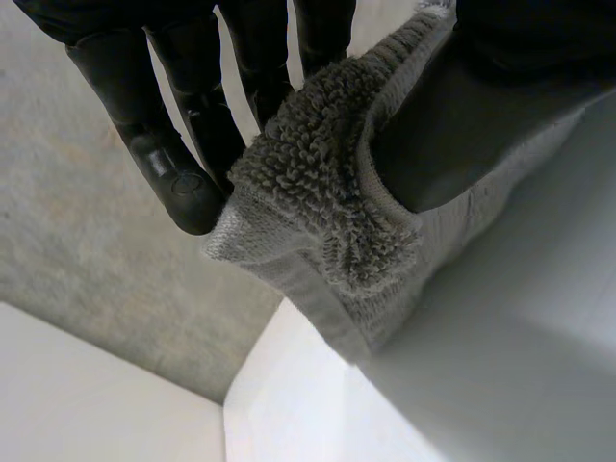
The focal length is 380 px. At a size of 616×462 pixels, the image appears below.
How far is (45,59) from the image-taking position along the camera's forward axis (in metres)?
0.594

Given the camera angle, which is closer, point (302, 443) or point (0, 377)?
point (302, 443)

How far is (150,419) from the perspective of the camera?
1.774 feet

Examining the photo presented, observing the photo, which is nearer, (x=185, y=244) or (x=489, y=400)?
(x=489, y=400)

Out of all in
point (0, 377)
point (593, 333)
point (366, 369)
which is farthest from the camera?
point (0, 377)

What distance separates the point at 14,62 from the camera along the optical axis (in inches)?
23.01

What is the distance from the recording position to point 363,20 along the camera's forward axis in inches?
28.40

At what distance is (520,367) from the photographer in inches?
8.67

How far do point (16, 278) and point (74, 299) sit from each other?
9.2 cm

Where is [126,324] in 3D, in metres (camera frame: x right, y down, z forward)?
(-0.320, 0.160, 0.660)

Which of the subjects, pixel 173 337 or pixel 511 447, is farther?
pixel 173 337

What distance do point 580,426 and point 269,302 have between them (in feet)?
1.903

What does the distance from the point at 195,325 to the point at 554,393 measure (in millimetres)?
603

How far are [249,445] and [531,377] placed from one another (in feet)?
1.320

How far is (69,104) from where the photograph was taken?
609 millimetres

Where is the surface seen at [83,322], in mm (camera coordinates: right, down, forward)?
(-387, 152, 642)

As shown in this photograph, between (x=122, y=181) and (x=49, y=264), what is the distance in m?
0.181

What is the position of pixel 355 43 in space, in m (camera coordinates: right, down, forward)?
(0.090, -0.366, 0.722)

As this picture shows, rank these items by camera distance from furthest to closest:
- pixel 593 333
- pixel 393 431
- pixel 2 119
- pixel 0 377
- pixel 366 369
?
pixel 2 119, pixel 0 377, pixel 366 369, pixel 393 431, pixel 593 333

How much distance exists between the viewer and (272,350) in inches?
24.12

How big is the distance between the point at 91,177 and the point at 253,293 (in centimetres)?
34.1

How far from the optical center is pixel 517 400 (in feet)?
0.692

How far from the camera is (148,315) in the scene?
66.8 centimetres
